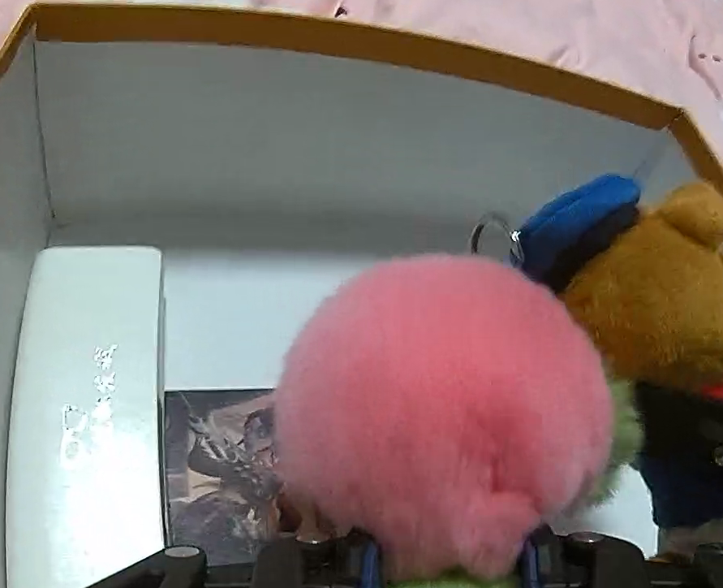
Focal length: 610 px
In the depth comparison of the spot at pixel (303,313) and the spot at pixel (649,574), the closer one is the spot at pixel (649,574).
From where the picture was taken, the spot at pixel (683,192) is about 14 cm away.
Of the spot at pixel (21,199) and the spot at pixel (669,514), the camera is closer to the spot at pixel (669,514).
As the crow flies, the spot at pixel (683,192) to the spot at pixel (101,71) is 20 cm.
